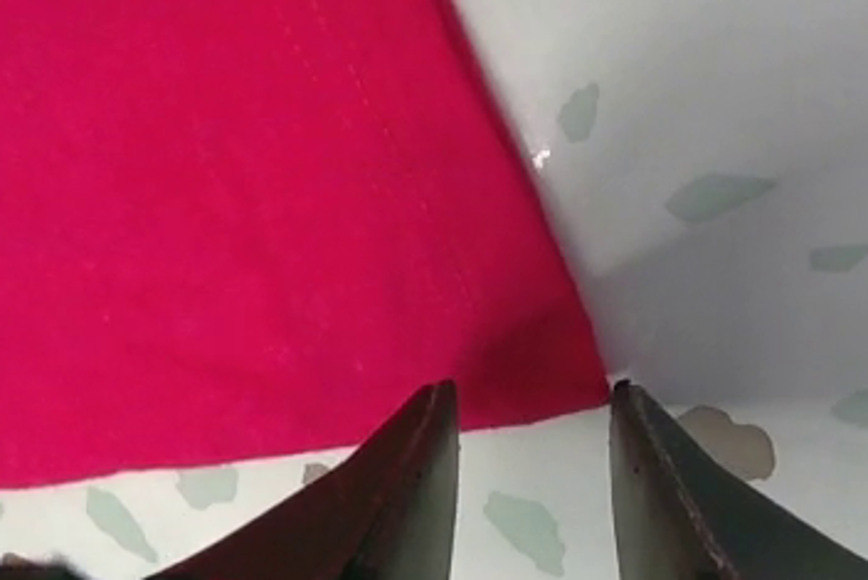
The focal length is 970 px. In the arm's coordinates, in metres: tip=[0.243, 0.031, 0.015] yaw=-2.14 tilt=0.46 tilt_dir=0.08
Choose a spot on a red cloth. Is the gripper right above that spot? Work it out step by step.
Red cloth: at (129, 166)
Where the gripper would land: (547, 377)
Offset right in the image: about -0.070 m
Offset up in the image: about 0.030 m
Image right, in the arm's axes = (cos(yaw), sin(yaw)) = (cos(-2.14), sin(-2.14)) = (-0.539, -0.842)
Image up, in the arm's axes = (-sin(yaw), cos(yaw)) = (0.842, -0.539)
Move = offset right * image right + offset up * image up = -0.070 * (-0.539, -0.842) + 0.030 * (0.842, -0.539) = (0.063, 0.043) m
Target = tip + move = (0.243, 0.031) + (0.063, 0.043) = (0.306, 0.074) m
Length of the move = sqrt(0.063^2 + 0.043^2) = 0.076 m
Lined up (within 0.02 m)? 0.076 >= 0.02, so no
